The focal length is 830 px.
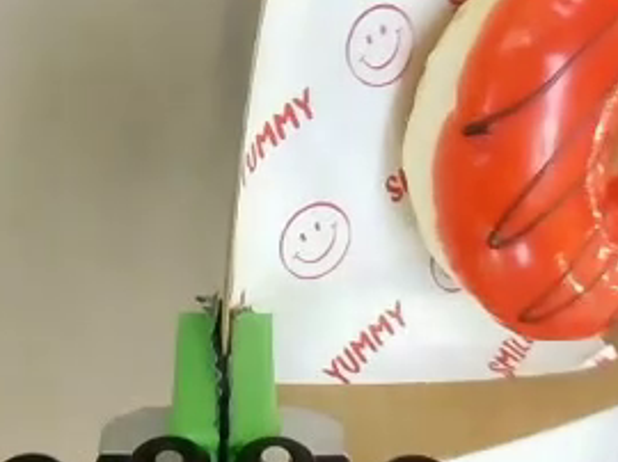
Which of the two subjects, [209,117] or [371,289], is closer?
[371,289]

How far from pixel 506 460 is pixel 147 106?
0.360m

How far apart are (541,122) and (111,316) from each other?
33.3 cm

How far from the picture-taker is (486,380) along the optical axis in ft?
0.657

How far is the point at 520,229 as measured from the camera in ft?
0.497

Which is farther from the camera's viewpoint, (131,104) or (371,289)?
(131,104)

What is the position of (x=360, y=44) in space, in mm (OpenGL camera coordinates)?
(10, 36, -156)

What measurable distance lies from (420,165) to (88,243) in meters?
0.294

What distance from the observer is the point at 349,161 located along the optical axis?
0.164 meters

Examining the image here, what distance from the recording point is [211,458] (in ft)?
0.382

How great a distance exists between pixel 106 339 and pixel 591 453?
0.392 meters

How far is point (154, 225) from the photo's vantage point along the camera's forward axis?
1.419 feet

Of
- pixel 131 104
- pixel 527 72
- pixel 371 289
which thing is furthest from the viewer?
pixel 131 104

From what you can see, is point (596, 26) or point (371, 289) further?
point (371, 289)

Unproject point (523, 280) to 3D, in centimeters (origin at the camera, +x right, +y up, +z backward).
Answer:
(4.2, -1.0, -15.7)

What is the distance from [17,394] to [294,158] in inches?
12.69

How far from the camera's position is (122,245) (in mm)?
428

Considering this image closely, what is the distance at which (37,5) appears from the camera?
1.255ft

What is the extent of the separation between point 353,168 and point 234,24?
282 millimetres

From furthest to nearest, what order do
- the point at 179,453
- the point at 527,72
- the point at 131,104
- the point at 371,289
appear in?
1. the point at 131,104
2. the point at 371,289
3. the point at 527,72
4. the point at 179,453

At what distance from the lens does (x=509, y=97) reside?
143 millimetres

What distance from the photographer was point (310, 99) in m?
0.156

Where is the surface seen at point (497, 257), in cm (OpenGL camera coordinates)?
(3.6, -0.5, -15.4)
